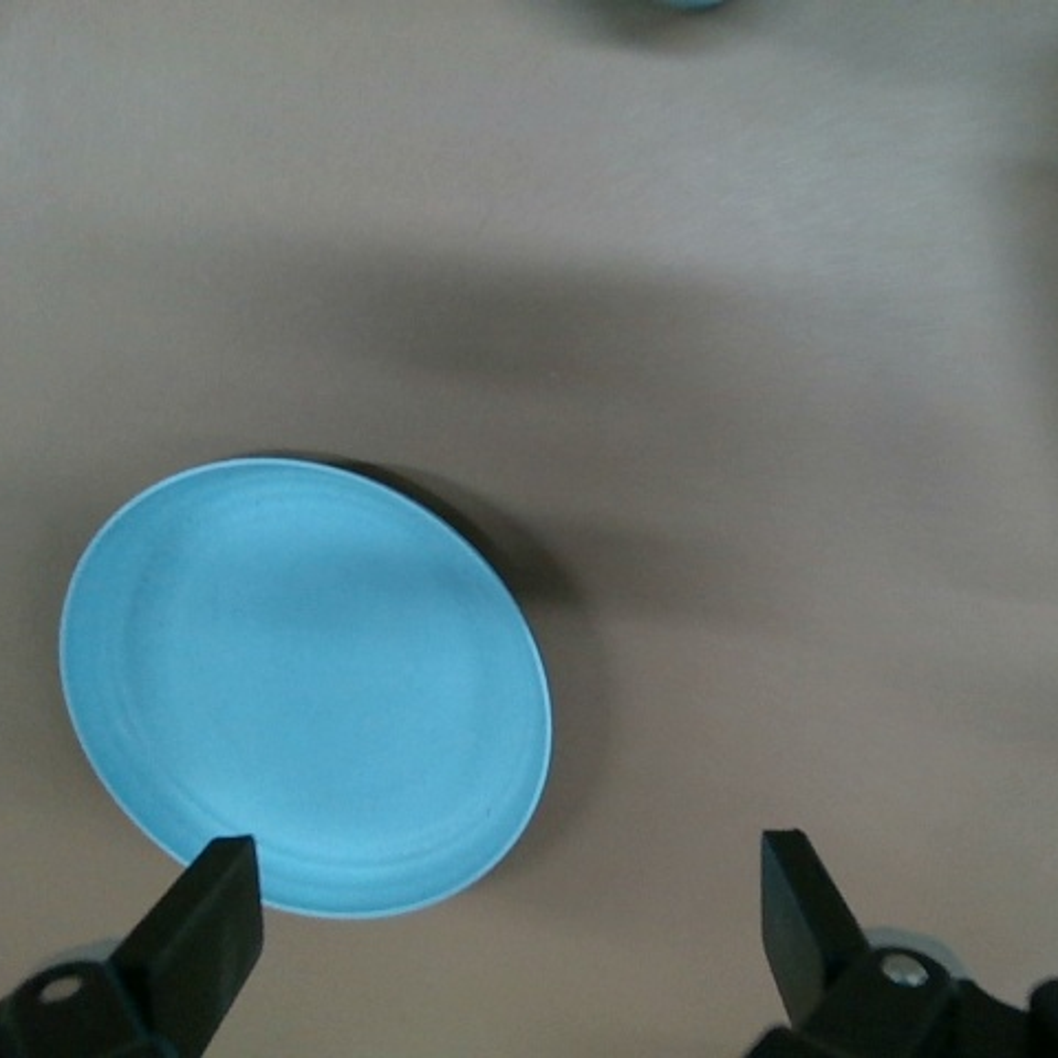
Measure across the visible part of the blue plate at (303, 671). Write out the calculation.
True size ≈ 20.2 cm
Edge pixels: (75, 571), (536, 797)
Apparent size = √((536 - 75)² + (797 - 571)²) = 513 px
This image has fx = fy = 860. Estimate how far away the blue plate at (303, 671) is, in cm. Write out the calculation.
Depth = focal length × true size / apparent size = 860 × 20.2 / 513 = 33.9 cm
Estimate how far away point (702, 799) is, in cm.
34.7
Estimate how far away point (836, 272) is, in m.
0.28
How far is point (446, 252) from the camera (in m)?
0.30
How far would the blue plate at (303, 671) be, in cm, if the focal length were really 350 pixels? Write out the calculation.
Depth = focal length × true size / apparent size = 350 × 20.2 / 513 = 13.8 cm
